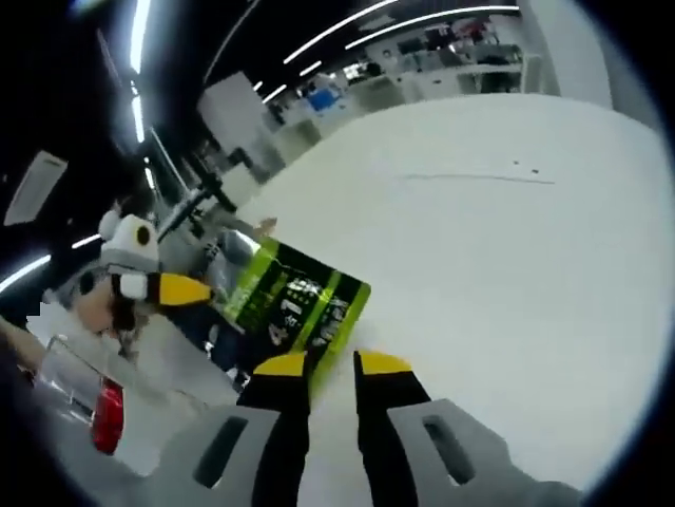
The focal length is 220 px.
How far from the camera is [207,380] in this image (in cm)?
20.3

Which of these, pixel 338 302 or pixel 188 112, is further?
pixel 188 112

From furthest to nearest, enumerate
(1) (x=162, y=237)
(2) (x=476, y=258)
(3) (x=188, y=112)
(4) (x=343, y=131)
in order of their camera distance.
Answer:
(3) (x=188, y=112) → (4) (x=343, y=131) → (1) (x=162, y=237) → (2) (x=476, y=258)

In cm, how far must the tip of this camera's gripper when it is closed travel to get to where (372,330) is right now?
4.4

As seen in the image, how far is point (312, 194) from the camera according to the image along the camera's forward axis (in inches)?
16.64

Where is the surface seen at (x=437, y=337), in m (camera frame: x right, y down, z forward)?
(0.072, 0.058, 0.137)

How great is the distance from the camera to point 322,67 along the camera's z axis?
11.042 ft

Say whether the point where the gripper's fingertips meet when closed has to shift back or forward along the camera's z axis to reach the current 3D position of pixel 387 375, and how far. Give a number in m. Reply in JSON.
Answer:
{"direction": "back", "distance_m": 0.048}

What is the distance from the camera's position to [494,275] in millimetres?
143

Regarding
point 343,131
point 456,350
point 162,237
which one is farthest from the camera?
point 343,131

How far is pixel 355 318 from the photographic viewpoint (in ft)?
0.490

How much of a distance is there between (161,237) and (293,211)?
41.4 cm

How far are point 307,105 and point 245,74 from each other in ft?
7.495

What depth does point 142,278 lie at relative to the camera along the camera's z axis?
14.5cm

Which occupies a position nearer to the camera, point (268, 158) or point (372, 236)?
point (372, 236)

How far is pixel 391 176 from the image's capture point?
327 millimetres

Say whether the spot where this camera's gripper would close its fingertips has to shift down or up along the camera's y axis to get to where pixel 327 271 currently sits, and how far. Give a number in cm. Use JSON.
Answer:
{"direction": "up", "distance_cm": 4.3}

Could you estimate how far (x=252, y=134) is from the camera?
3.659 metres

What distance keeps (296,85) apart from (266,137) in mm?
1432

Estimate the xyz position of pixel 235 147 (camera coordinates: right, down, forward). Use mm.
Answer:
(-1864, -2028, 3599)

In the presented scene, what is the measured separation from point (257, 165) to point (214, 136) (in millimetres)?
1063

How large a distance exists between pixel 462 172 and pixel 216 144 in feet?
14.362

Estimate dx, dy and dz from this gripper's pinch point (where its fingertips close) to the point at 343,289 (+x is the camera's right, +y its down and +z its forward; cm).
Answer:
(-0.5, -3.1, 2.7)

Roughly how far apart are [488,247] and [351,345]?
14.4 cm

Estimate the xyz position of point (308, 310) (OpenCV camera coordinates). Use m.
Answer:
(-0.018, 0.039, 0.155)

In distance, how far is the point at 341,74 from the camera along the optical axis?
11.414 feet

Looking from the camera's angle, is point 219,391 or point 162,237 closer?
point 219,391
